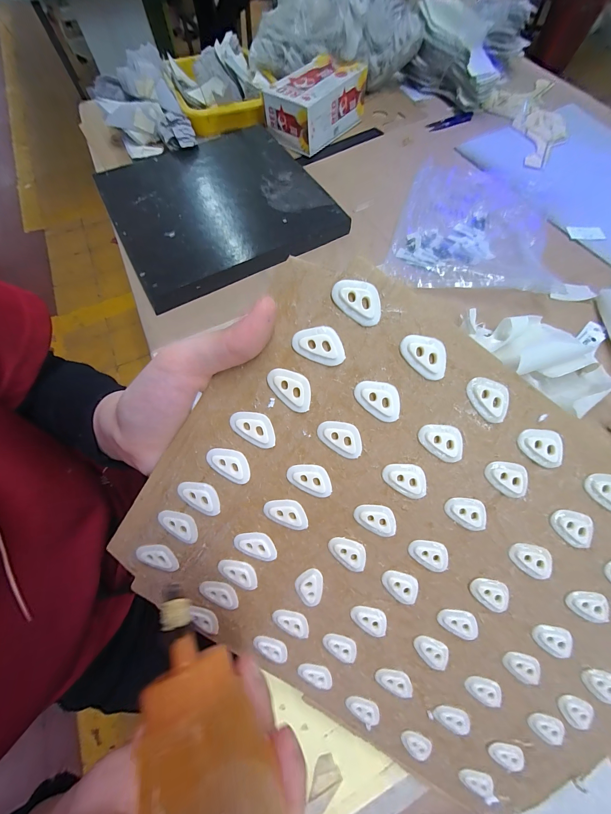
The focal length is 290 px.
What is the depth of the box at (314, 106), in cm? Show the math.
Endpoints: (263, 106), (363, 106)
Actual span ≈ 18.0 cm
Apparent span = 363 - 263 = 100 px
Distance = focal length * actual span / apparent span = 290 * 18.0 / 100 = 52.2 cm
